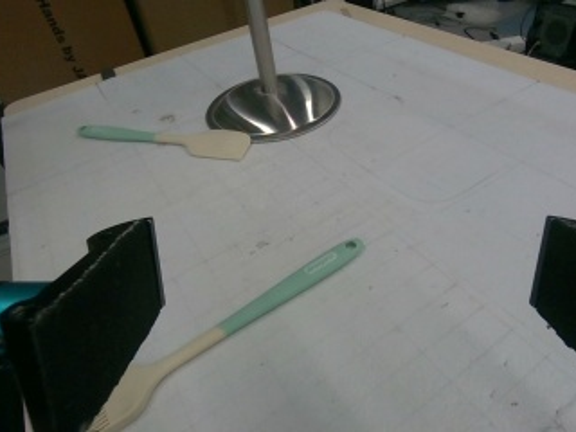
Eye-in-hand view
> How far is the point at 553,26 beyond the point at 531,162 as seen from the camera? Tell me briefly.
Looks like 103.0 cm.
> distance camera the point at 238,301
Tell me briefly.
Estimated at 24.8 cm.
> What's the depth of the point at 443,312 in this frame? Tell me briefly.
Around 22.0 cm.
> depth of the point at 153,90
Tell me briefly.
About 50.3 cm.
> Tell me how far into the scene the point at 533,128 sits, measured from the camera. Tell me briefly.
About 33.4 cm.
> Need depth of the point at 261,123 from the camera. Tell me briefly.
It's 39.3 cm away.
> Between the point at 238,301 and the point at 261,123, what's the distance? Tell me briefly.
20.6 cm
